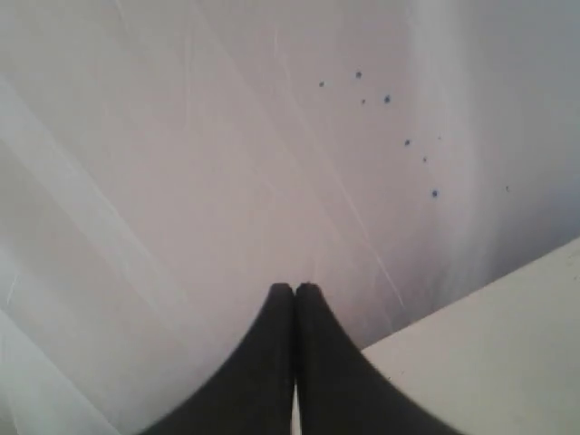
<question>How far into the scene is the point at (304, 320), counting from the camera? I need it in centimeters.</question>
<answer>9.6 centimeters</answer>
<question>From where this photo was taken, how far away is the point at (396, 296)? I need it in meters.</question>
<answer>0.783 meters</answer>
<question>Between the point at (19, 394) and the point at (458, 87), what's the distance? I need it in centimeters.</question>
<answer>83.7 centimeters</answer>
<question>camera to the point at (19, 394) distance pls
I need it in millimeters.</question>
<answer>723 millimeters</answer>
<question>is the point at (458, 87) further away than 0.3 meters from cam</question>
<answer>Yes</answer>
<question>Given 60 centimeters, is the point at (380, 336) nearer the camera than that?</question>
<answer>No</answer>
